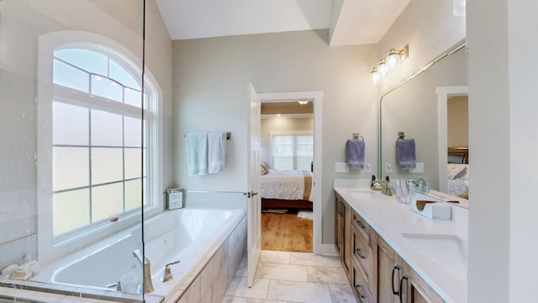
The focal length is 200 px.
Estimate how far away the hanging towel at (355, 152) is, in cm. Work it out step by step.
Edge pixels: (355, 139), (355, 169)
True span ≈ 36.9 cm
Span in the image = 169 − 139 = 30 px
Distance = focal length × true span ÷ span in the image = 200 × 36.9 ÷ 30 = 246.0 cm
